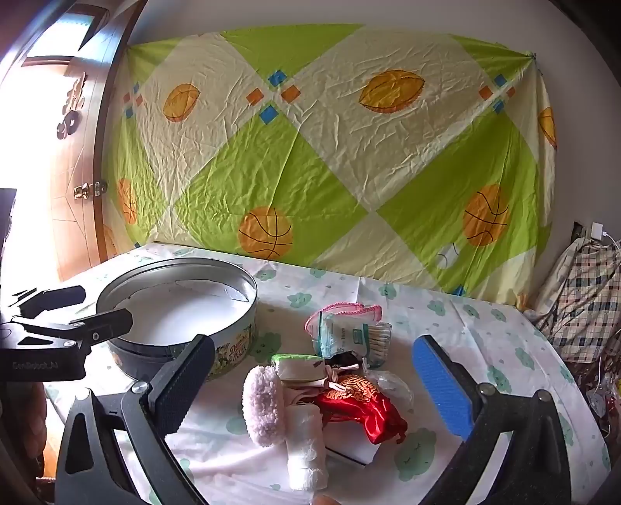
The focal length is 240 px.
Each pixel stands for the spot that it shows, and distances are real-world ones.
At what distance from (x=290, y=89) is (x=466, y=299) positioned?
664 millimetres

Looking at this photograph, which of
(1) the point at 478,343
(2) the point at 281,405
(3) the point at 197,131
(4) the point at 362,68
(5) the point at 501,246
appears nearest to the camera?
(2) the point at 281,405

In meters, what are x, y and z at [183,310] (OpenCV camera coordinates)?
(-0.224, 0.073, 0.362)

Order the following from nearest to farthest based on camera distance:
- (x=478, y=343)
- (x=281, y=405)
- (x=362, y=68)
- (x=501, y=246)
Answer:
(x=281, y=405)
(x=478, y=343)
(x=362, y=68)
(x=501, y=246)

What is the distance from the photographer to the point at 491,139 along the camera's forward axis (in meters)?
0.38

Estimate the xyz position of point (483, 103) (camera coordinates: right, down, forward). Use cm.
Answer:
(39.7, -38.3, 34.9)

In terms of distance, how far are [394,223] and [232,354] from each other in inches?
17.14

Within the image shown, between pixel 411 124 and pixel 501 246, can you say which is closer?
pixel 411 124

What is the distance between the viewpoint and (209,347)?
0.332 feet

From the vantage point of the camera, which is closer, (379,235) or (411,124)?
(411,124)

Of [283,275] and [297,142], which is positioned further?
[283,275]

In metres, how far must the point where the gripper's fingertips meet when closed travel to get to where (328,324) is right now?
0.12

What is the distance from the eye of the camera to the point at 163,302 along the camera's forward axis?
36.9 cm

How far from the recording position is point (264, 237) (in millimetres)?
582

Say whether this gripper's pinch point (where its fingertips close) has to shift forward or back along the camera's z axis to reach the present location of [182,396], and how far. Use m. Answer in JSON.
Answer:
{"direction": "back", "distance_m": 0.058}

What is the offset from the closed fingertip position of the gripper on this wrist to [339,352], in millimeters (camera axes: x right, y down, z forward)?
(27, 57, 120)

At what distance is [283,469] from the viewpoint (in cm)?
15.5

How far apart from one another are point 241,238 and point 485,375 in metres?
0.61

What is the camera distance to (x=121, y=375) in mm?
206

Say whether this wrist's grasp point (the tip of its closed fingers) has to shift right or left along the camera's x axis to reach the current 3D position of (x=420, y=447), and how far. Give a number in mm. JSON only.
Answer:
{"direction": "right", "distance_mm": 111}

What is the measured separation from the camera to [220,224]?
0.59 metres

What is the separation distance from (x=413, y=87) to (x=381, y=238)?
0.37 m

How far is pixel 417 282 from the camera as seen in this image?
556 millimetres

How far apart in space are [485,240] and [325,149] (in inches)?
17.26

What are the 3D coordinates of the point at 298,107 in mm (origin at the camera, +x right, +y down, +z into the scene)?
(-34, -356, 445)

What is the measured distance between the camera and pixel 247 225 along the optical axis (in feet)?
1.89

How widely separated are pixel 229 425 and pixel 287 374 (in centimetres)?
8.6
